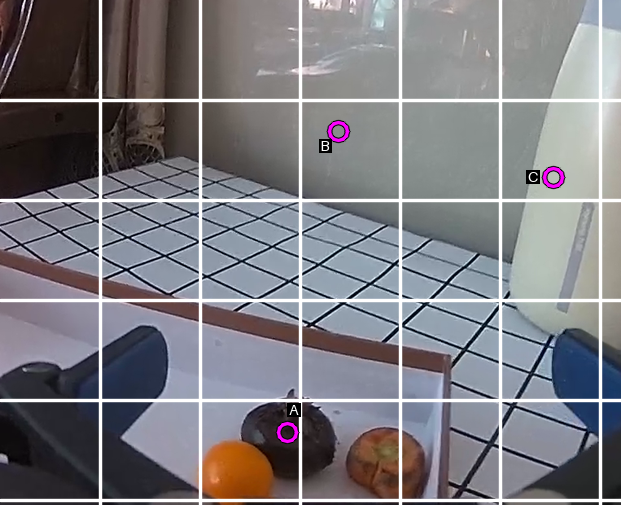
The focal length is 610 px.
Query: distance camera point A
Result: 27.1 centimetres
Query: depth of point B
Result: 64.6 centimetres
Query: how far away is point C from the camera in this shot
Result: 39.6 centimetres
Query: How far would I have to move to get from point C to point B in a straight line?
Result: 29.7 centimetres
